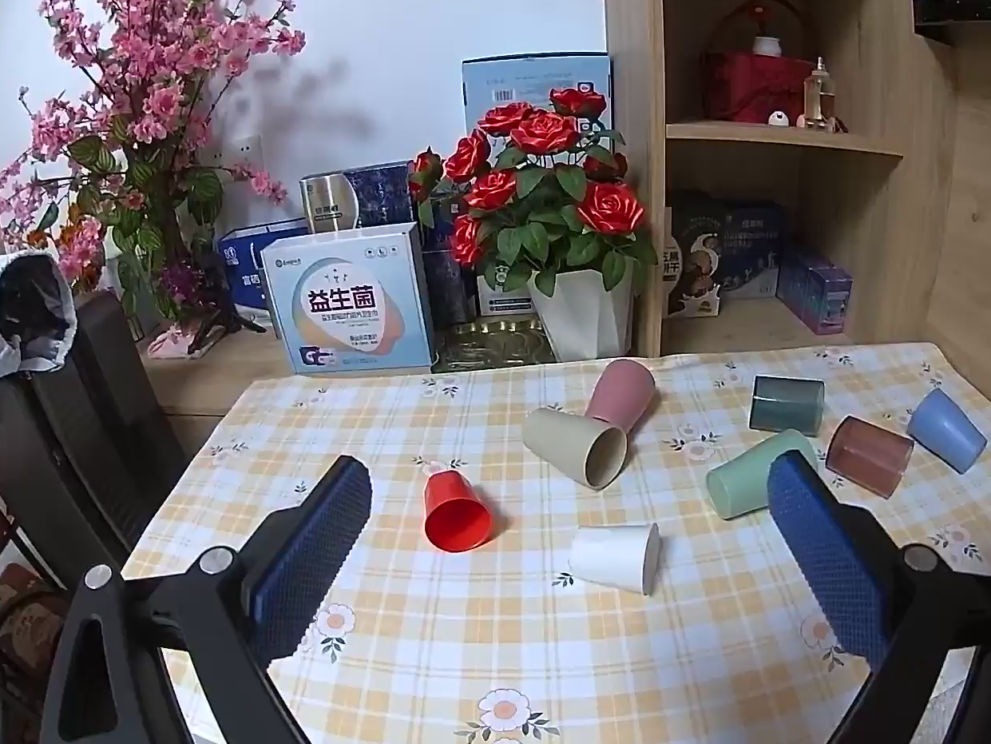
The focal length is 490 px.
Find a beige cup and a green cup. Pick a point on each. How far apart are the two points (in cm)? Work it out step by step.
Beige cup: at (589, 449), depth ≈ 47.4 cm
Green cup: at (739, 482), depth ≈ 43.2 cm
Offset across the image ≈ 14.6 cm
Depth offset = 47.4 - 43.2 = 4.2 cm
Distance = √(offset across the image² + depth offset²) = √(14.6² + 4.2²) = 15.2 cm
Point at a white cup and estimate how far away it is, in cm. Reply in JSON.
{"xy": [620, 558], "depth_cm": 36.2}
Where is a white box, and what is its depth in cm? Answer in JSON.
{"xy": [350, 294], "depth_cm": 74.4}
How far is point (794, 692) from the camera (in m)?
0.27
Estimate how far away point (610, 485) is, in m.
0.51
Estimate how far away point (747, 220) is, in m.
0.93
